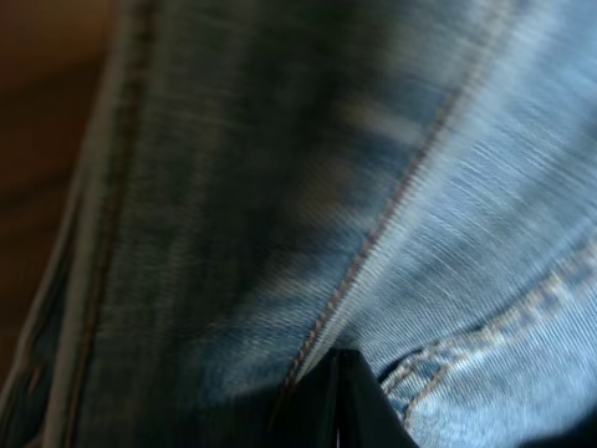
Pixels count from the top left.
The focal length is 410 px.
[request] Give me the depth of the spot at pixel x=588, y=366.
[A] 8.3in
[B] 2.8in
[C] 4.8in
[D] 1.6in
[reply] C
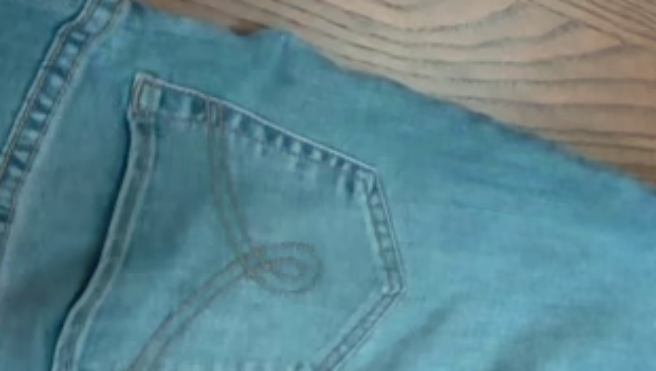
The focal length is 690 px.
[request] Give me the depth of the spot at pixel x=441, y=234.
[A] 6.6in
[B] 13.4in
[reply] B
